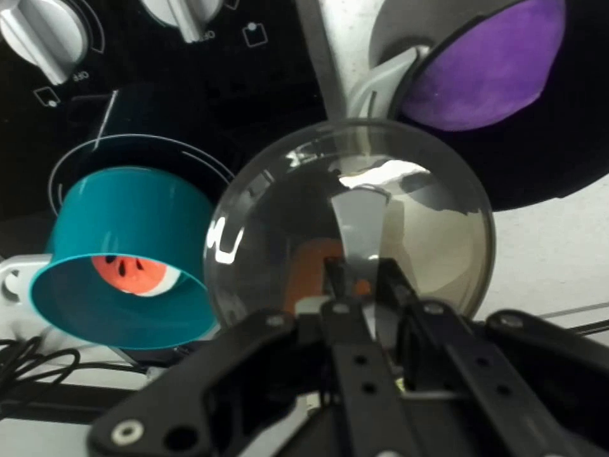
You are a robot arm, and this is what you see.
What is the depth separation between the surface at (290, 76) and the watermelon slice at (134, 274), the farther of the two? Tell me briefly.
Around 55 millimetres deeper.
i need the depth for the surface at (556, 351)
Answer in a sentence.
The surface at (556, 351) sits about 111 millimetres away.
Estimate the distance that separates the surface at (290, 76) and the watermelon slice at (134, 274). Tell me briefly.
Around 171 millimetres.
